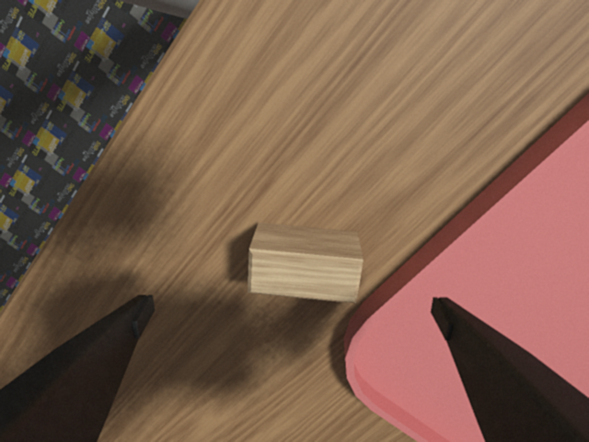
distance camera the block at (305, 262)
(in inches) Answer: 5.7
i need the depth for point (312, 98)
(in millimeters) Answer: 149
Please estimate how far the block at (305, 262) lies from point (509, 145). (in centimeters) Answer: 9.0
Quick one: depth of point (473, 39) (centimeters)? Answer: 13.8
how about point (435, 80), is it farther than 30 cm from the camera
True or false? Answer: false
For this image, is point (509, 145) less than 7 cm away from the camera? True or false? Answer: false
